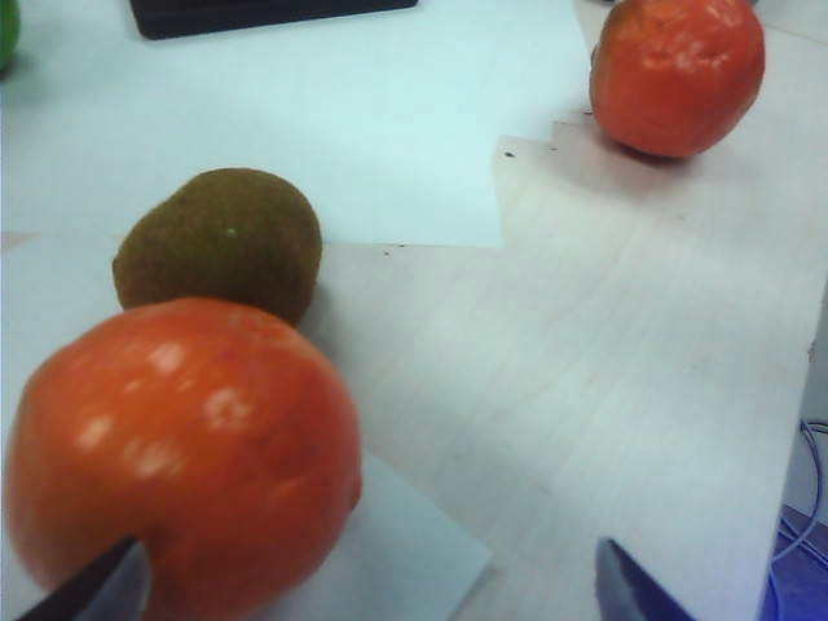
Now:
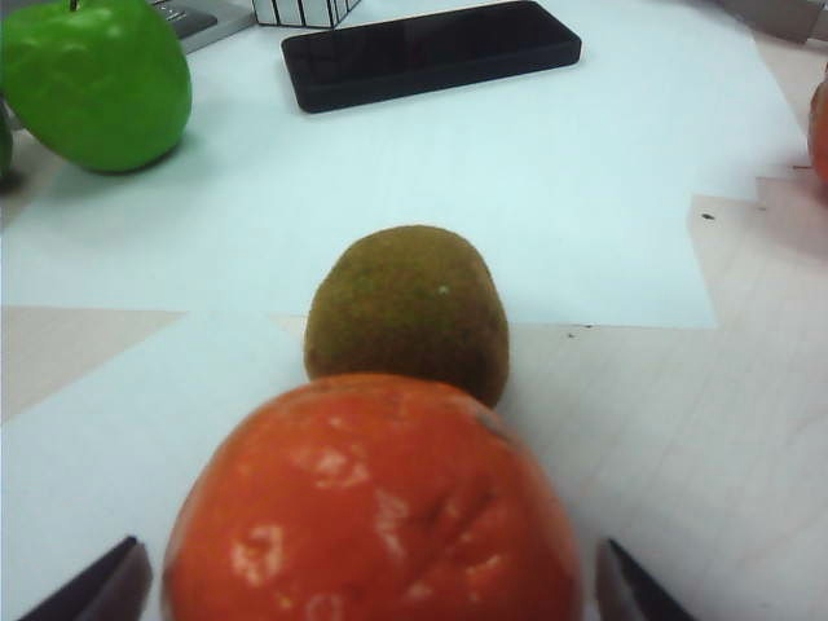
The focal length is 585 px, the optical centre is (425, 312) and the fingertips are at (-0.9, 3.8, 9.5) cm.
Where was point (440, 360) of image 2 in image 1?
[244, 287]
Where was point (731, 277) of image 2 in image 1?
[520, 205]
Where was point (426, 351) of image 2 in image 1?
[229, 280]
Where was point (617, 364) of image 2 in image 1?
[421, 275]
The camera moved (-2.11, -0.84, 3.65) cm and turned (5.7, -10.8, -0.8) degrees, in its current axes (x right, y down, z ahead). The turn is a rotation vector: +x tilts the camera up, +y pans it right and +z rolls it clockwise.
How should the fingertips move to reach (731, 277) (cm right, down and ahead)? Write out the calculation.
Same point in image 1: (520, 205)
Lens distortion: small
Corrected for the turn = (520, 205) rotated by (-5.7, 10.8, 0.8) degrees = (637, 263)
Shift in x = 637 − 731 = -94 px
Pixels from centre = 637 − 425 = 212 px
Depth = (focal length × move right − pixels from centre × move ahead) ÷ shift = (585 × (-2.11) − 212 × 3.65) ÷ (-94) = (-1234.35 − 773.8) ÷ (-94) = -2008.15 ÷ (-94) = 21.4 cm
Right of the camera = (x − centre x) × depth ÷ focal length = (731 − 425) × 21.4 ÷ 585 = 11.2 cm
Down from the camera = (y − centre y) × depth ÷ focal length = (277 − 312) × 21.4 ÷ 585 = -1.3 cm
Offset = (right, down, depth) − fingertips = (11.2, -1.3, 21.4) − (-0.9, 3.8, 9.5) = (12.1, -5.1, 11.9) cm
Is that point where the fingertips would close? no
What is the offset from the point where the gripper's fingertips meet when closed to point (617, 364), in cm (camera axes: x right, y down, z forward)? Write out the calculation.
Same point in image 1: (421, 275)
Lens distortion: small
Corrected for the turn = (421, 275) rotated by (-5.7, 10.8, 0.8) degrees = (533, 334)
Shift in x = 533 − 617 = -84 px
Pixels from centre = 533 − 425 = 108 px
Depth = (focal length × move right − pixels from centre × move ahead) ÷ shift = (585 × (-2.11) − 108 × 3.65) ÷ (-84) = (-1234.35 − 394.2) ÷ (-84) = -1628.55 ÷ (-84) = 19.4 cm
Right of the camera = (x − centre x) × depth ÷ focal length = (617 − 425) × 19.4 ÷ 585 = 6.4 cm
Down from the camera = (y − centre y) × depth ÷ focal length = (364 − 312) × 19.4 ÷ 585 = 1.7 cm
Offset = (right, down, depth) − fingertips = (6.4, 1.7, 19.4) − (-0.9, 3.8, 9.5) = (7.3, -2.1, 9.9) cm
Is that point where the fingertips would close? no
